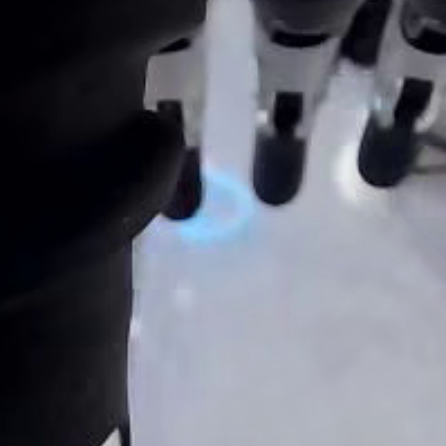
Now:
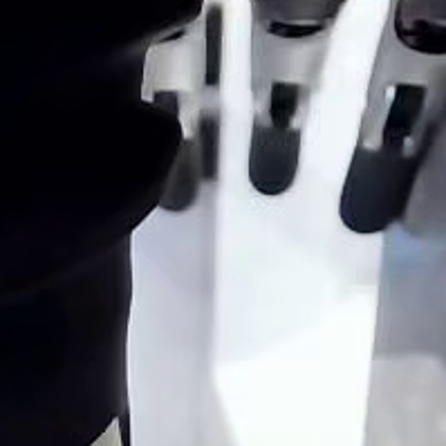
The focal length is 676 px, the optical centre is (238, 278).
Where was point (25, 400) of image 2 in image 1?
on the gripper
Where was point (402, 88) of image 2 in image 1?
on the gripper
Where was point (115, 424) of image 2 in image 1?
on the gripper
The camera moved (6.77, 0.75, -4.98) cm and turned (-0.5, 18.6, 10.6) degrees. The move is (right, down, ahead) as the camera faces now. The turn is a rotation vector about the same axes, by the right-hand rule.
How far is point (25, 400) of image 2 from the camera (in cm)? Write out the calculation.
In image 1: it moves with the camera, so can't triangulate
Depth: about 6.4 cm
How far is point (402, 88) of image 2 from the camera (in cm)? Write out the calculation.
In image 1: it moves with the camera, so can't triangulate
Depth: about 11.6 cm
